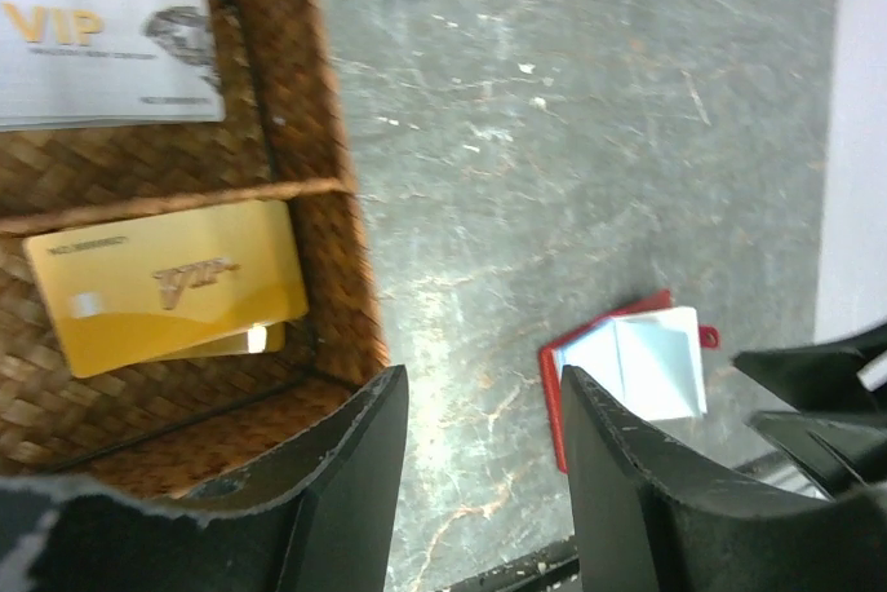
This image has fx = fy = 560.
1. Would a gripper starting at the right edge of the image have less or more risk of hitting the gold card seen at (167, 301) than one at the left edge?
(A) more (B) less
(B)
2. If this photo were flipped left-to-right, on which side would the silver-grey card seen at (76, 56) appear, right or left?
(A) left (B) right
(B)
3. Is a small leftward camera yaw a good way to centre the silver-grey card seen at (76, 56)?
(A) no (B) yes
(B)
